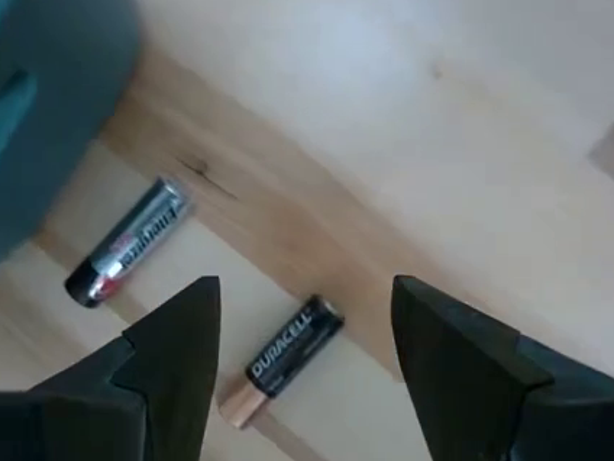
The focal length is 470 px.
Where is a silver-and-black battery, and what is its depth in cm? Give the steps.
Location: (123, 241)
Endpoints: (78, 301), (180, 189)
Span in pixels = sqrt((180 - 78)^2 + (301 - 189)^2) = 151 px
Physical span ≈ 5.2 cm
Depth = focal length * physical span / span in pixels = 470 * 5.2 / 151 = 16.2 cm
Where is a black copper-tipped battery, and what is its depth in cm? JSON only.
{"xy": [277, 357], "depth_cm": 14.7}
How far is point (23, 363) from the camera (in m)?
0.169
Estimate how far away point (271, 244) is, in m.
0.155
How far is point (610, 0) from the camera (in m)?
0.138
